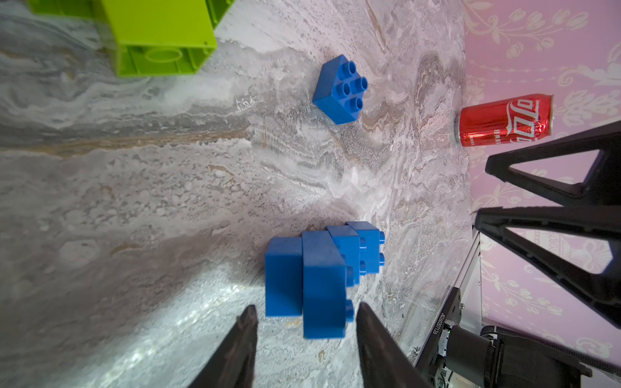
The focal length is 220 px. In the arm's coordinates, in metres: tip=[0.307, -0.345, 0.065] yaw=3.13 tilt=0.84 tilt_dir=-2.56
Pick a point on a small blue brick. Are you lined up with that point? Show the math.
Small blue brick: pixel (328, 310)
Spot straight below the gripper: (305, 311)
Error right in the picture: about 0.008 m
Error up in the picture: about 0.000 m
Picture right, in the arm's axes = (cos(yaw), sin(yaw)) = (cos(3.13), sin(3.13)) = (-1.000, 0.012)
Picture up, in the arm's axes = (-sin(yaw), cos(yaw)) = (-0.012, -1.000)
Move = error right * picture right + error up * picture up = 0.008 * (-1.000, 0.012) + 0.000 * (-0.012, -1.000) = (-0.008, 0.000) m
Goal = tip + move = (0.307, -0.345) + (-0.008, 0.000) = (0.299, -0.345) m
Distance to move = sqrt((-0.008)^2 + 0.000^2) = 0.008 m
Lined up (within 0.02 m)? 0.008 < 0.02, so yes
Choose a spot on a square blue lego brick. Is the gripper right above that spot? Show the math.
Square blue lego brick: pixel (341, 88)
Spot straight below the gripper: (305, 311)
Error right in the picture: about 0.055 m
Error up in the picture: about 0.113 m
Picture right, in the arm's axes = (cos(yaw), sin(yaw)) = (cos(3.13), sin(3.13)) = (-1.000, 0.012)
Picture up, in the arm's axes = (-sin(yaw), cos(yaw)) = (-0.012, -1.000)
Move = error right * picture right + error up * picture up = 0.055 * (-1.000, 0.012) + 0.113 * (-0.012, -1.000) = (-0.056, -0.112) m
Goal = tip + move = (0.307, -0.345) + (-0.056, -0.112) = (0.251, -0.457) m
Distance to move = sqrt((-0.056)^2 + (-0.112)^2) = 0.125 m
Lined up (within 0.02 m)? 0.125 >= 0.02, so no
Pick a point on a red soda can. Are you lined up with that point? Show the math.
Red soda can: pixel (514, 120)
Spot straight below the gripper: (305, 311)
Error right in the picture: about 0.385 m
Error up in the picture: about 0.137 m
Picture right, in the arm's axes = (cos(yaw), sin(yaw)) = (cos(3.13), sin(3.13)) = (-1.000, 0.012)
Picture up, in the arm's axes = (-sin(yaw), cos(yaw)) = (-0.012, -1.000)
Move = error right * picture right + error up * picture up = 0.385 * (-1.000, 0.012) + 0.137 * (-0.012, -1.000) = (-0.387, -0.132) m
Goal = tip + move = (0.307, -0.345) + (-0.387, -0.132) = (-0.080, -0.477) m
Distance to move = sqrt((-0.387)^2 + (-0.132)^2) = 0.409 m
Lined up (within 0.02 m)? 0.409 >= 0.02, so no
